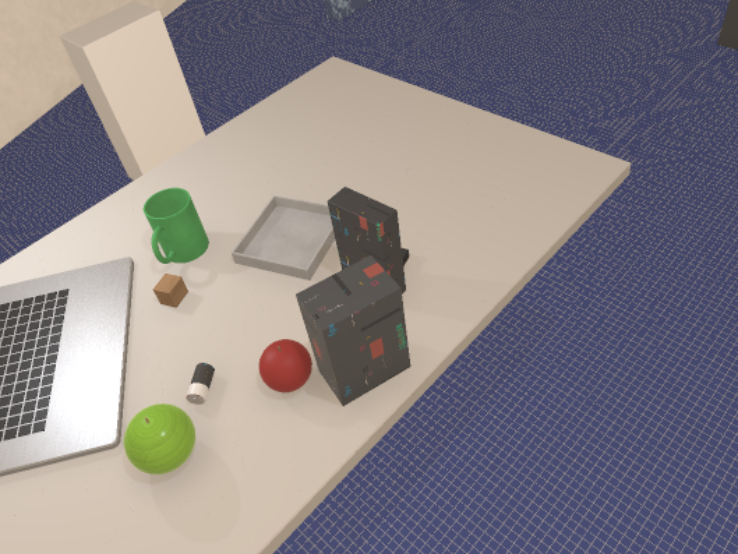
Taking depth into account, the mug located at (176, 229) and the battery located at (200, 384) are 10.8in apart.
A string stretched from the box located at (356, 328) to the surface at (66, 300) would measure 21.1in.
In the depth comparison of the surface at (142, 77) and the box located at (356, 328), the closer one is the box located at (356, 328).
